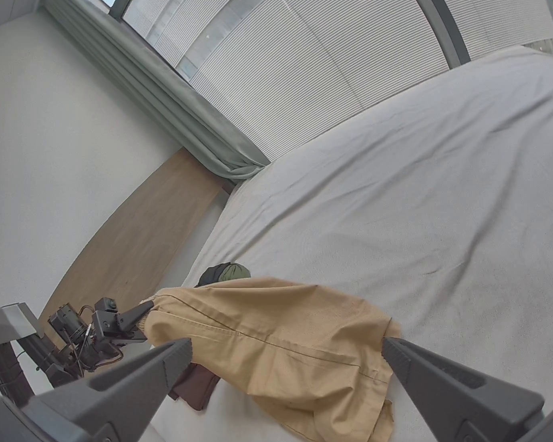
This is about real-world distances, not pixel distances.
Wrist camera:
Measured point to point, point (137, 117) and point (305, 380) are 165 cm apart.
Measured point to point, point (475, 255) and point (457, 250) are 3 cm apart.
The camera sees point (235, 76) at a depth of 114 cm.
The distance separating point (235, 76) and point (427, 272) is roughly 139 cm.
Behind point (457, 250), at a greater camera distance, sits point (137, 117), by 93 cm.
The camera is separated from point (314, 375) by 22 cm.
